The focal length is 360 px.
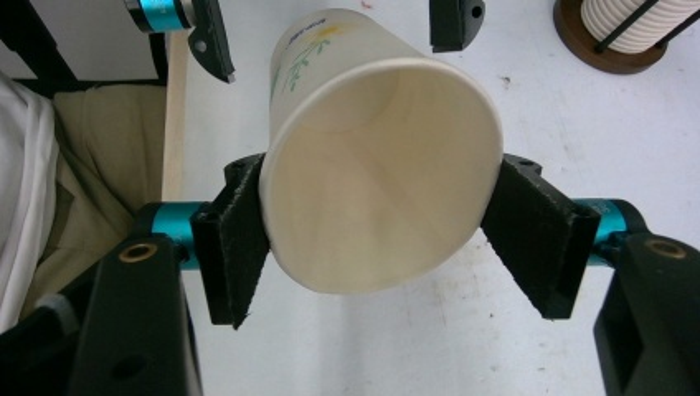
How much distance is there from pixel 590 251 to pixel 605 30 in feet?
1.07

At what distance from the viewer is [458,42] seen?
0.14 meters

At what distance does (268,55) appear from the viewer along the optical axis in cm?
28.4

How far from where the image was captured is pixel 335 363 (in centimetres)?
21.8

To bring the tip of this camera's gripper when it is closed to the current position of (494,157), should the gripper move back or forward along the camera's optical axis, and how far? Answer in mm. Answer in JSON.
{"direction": "back", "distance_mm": 18}

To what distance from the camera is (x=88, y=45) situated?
1023 mm

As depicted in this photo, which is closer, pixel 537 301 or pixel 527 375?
pixel 537 301

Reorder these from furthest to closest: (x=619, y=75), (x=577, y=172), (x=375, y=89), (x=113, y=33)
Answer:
(x=113, y=33), (x=619, y=75), (x=577, y=172), (x=375, y=89)

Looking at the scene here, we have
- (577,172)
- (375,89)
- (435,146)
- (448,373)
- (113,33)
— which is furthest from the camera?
(113,33)

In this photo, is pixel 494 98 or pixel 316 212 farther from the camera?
pixel 494 98

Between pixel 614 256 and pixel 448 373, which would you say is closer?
pixel 614 256

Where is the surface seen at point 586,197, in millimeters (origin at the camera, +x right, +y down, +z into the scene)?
(184, 0, 277)

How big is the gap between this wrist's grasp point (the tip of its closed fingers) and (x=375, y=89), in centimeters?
6.1

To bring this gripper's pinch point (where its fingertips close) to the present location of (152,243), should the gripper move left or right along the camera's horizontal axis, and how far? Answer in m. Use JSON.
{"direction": "left", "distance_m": 0.048}

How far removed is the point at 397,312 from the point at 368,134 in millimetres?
129

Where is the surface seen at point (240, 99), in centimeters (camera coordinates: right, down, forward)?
(-8.2, -7.3, 26.8)

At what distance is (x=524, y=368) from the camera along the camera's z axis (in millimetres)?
230

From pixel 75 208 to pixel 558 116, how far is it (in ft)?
1.32

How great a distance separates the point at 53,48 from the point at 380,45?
1.836ft

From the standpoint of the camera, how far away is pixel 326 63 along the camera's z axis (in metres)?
0.08

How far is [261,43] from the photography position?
28.6cm

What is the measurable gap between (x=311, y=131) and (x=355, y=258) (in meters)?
0.07

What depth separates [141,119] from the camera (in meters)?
0.35

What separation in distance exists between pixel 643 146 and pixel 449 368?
25.1cm

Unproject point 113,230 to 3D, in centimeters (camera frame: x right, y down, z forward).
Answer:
(-19.2, 2.7, 29.0)

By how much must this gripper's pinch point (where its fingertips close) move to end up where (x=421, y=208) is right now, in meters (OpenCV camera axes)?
(0.015, -0.003, 0.009)

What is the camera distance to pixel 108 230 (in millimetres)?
287
